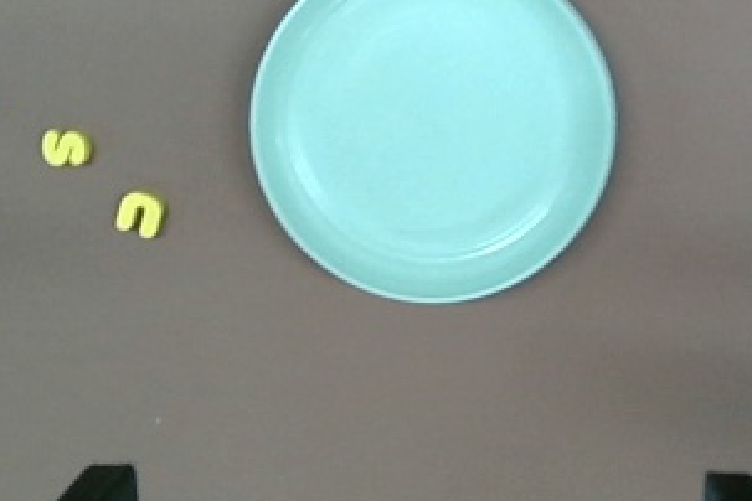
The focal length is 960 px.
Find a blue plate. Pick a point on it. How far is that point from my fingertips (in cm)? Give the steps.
Where the fingertips would meet: pixel (429, 492), depth: about 16.4 cm
Blue plate: pixel (433, 115), depth: about 54.6 cm
Forward = object depth - fingertip depth = 54.6 - 16.4 = 38.2 cm
Right of the fingertips: about -2.3 cm
Down from the fingertips: about -7.5 cm
Straight-line distance = sqrt(forward^2 + right^2 + down^2) = sqrt(38.2^2 + (-2.3)^2 + (-7.5)^2) = 39.0 cm
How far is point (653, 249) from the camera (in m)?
0.564
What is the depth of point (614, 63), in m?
0.547
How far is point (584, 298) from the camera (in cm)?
56.9
